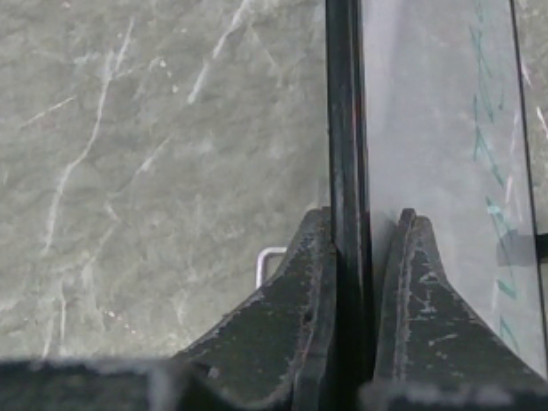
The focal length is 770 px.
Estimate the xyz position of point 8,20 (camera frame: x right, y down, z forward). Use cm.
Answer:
(-13.8, -9.8, 42.7)

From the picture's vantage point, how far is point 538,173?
0.42 meters

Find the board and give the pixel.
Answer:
[443,64]

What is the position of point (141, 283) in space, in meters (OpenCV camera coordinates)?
(-0.063, 0.038, 0.402)

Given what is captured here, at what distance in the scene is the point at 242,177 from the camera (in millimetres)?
416

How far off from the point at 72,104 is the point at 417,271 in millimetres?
341

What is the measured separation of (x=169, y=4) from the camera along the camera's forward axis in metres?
0.43

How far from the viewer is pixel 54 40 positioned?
0.43 metres

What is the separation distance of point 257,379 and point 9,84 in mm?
377

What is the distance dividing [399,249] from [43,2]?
36.2 cm

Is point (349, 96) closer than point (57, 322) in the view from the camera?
Yes

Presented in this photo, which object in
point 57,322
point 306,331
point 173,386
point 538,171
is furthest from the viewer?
point 538,171

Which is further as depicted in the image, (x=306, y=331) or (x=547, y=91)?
(x=547, y=91)

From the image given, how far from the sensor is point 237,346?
0.282 ft

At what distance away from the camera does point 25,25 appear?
427mm

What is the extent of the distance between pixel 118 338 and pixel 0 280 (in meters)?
0.06

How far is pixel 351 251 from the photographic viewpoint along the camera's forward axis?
11.8 cm

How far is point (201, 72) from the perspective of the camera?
0.43 metres
